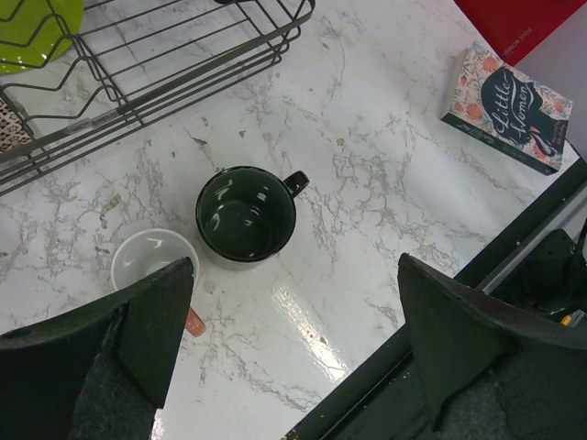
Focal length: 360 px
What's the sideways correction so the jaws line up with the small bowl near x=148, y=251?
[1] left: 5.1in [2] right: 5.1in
1
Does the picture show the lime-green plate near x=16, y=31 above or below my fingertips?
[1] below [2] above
2
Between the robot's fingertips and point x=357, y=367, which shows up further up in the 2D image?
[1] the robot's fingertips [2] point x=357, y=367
1
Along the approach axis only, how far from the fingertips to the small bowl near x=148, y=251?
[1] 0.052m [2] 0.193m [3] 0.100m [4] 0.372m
3
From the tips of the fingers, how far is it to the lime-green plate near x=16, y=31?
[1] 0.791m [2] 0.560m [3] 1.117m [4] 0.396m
4
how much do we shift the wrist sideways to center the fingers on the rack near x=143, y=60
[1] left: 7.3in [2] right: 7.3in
1
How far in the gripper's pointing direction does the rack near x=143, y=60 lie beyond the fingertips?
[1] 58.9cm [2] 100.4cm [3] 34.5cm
3
